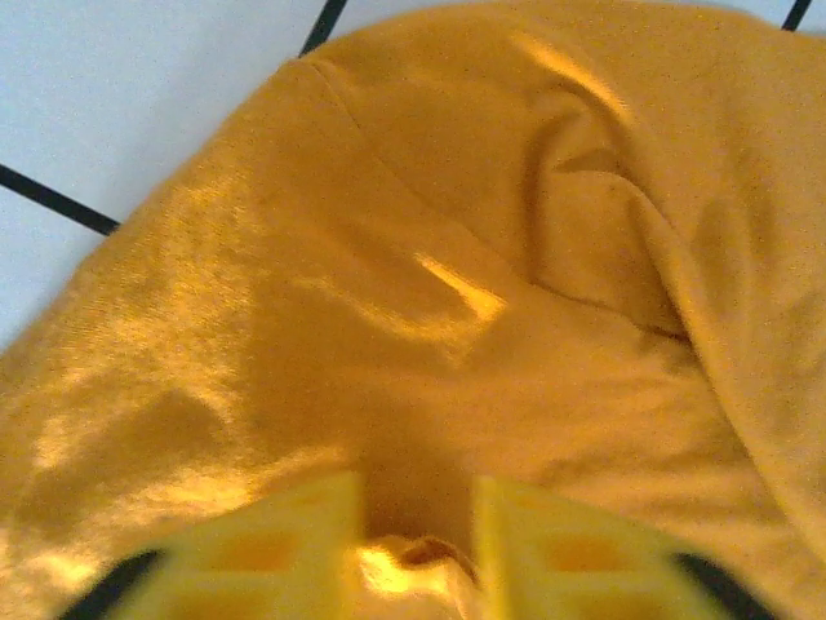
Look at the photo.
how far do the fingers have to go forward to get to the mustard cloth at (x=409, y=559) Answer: 1.2 centimetres.
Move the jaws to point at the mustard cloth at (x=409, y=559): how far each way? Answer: Left 0.2 centimetres; down 3.2 centimetres.
